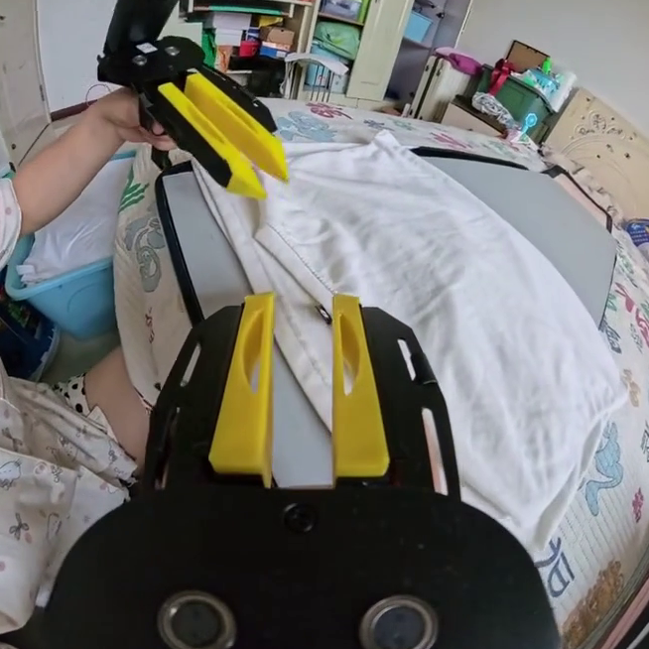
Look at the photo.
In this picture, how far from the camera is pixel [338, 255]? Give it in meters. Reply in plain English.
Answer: Pixel [338, 255] sits about 0.435 m away.
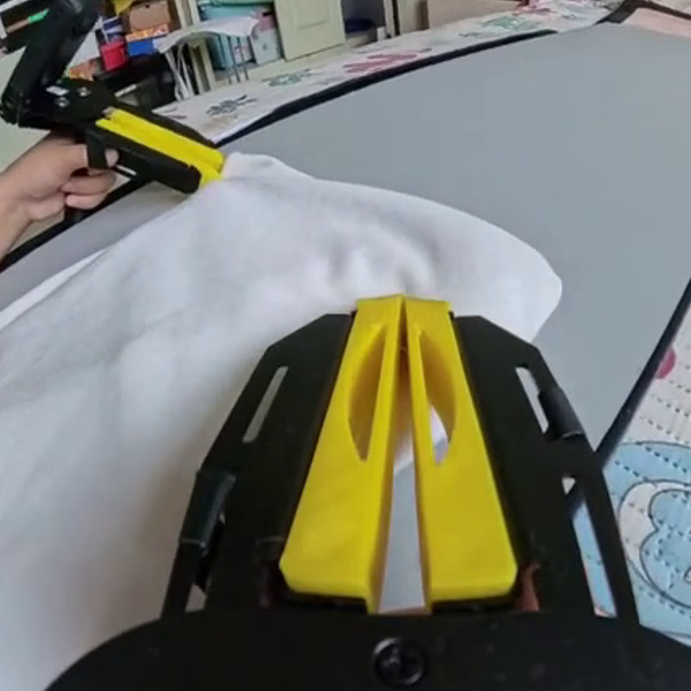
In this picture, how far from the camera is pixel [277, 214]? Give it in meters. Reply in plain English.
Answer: Pixel [277, 214] sits about 0.504 m away.
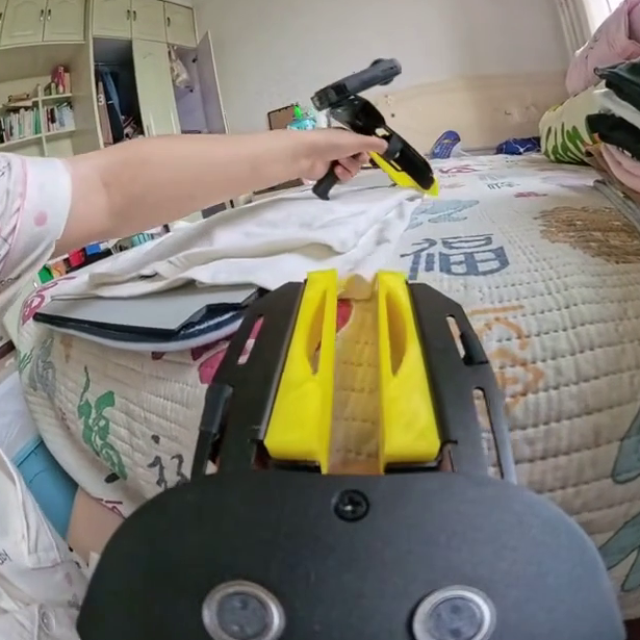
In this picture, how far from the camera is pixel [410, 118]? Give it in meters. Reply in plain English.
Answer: Pixel [410, 118] sits about 3.544 m away.
